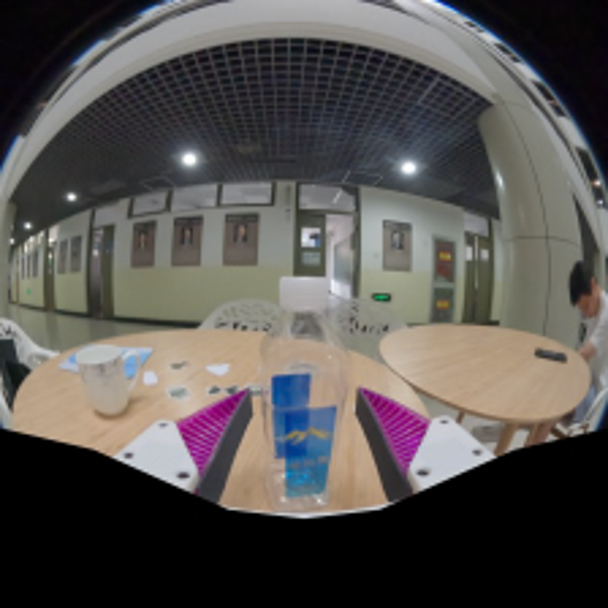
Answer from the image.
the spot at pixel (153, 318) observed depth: 13.4 feet
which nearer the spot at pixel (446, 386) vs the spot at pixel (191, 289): the spot at pixel (446, 386)
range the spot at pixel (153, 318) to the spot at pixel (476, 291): 23.4 feet
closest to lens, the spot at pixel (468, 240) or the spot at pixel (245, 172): the spot at pixel (245, 172)
